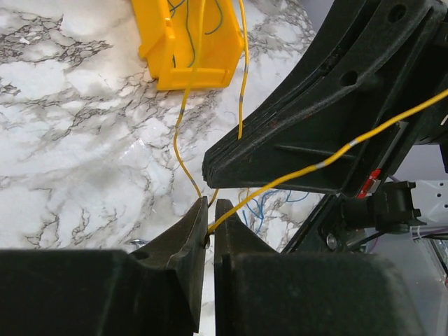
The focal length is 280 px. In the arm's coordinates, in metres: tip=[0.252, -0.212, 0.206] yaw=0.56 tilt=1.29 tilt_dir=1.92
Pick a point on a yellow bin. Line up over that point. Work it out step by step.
Yellow bin: at (166, 48)
Where the gripper would land: (113, 237)
Gap right in the picture: about 0.010 m
Gap up in the picture: about 0.202 m
Picture right, in the arm's axes = (cos(yaw), sin(yaw)) = (cos(0.56), sin(0.56)) = (0.847, 0.531)
Picture up, in the arm's axes = (-sin(yaw), cos(yaw)) = (-0.531, 0.847)
Move = gap right * picture right + gap up * picture up = 0.010 * (0.847, 0.531) + 0.202 * (-0.531, 0.847) = (-0.099, 0.176) m
Target = tip + move = (0.252, -0.212) + (-0.099, 0.176) = (0.153, -0.036) m
Distance to move = sqrt((-0.099)^2 + 0.176^2) = 0.202 m
Lined up before moving (within 0.02 m)? 0.202 >= 0.02, so no
